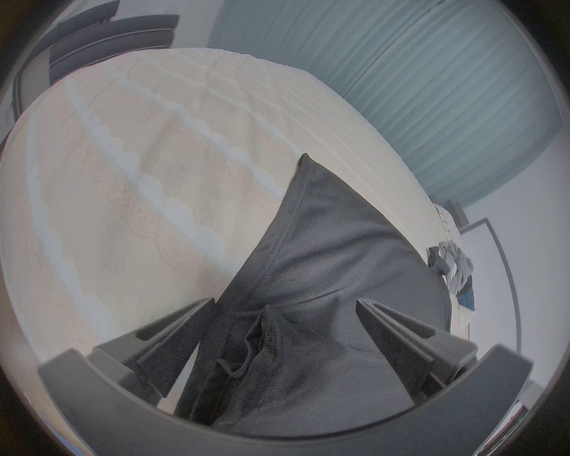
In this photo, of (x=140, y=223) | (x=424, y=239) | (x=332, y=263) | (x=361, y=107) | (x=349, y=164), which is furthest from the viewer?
(x=361, y=107)

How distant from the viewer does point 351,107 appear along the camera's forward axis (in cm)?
75.8

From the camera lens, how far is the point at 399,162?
0.67 m

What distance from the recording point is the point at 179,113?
0.12m

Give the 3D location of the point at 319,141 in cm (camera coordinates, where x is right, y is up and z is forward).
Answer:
(5.9, 14.2, 22.9)

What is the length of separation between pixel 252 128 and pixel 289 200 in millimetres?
101

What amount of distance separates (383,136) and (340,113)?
1073 millimetres

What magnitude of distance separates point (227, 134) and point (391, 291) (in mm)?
254

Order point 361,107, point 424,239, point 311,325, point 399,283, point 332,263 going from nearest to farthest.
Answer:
1. point 311,325
2. point 332,263
3. point 399,283
4. point 424,239
5. point 361,107

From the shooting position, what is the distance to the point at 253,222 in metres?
0.11

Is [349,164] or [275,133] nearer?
[275,133]

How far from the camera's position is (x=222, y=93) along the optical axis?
0.17m

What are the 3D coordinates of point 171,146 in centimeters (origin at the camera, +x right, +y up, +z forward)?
(-9.2, 6.7, 10.0)

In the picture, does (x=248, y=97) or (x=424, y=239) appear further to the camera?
(x=424, y=239)

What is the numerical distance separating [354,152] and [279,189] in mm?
262

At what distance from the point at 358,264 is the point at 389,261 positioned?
0.232ft

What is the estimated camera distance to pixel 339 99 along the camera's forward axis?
0.65 m

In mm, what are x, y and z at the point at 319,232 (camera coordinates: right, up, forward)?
(32, -4, 135)

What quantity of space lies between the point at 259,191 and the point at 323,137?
197 mm

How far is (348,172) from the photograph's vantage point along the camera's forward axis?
0.23 meters

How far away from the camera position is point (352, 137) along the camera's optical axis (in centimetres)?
35.4

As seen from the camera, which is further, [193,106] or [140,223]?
[193,106]

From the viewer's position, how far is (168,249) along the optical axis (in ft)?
0.25
